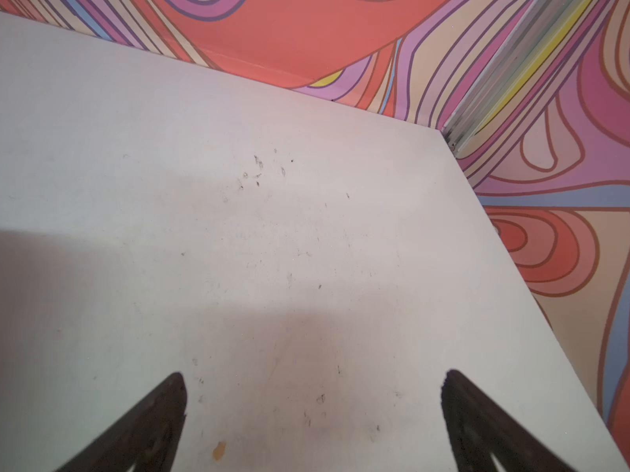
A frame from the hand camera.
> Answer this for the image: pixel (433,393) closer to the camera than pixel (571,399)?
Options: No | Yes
Yes
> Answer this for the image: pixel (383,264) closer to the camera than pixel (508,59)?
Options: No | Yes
Yes
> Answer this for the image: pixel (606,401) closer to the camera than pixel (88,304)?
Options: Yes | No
No
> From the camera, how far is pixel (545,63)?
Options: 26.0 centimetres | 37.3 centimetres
37.3 centimetres
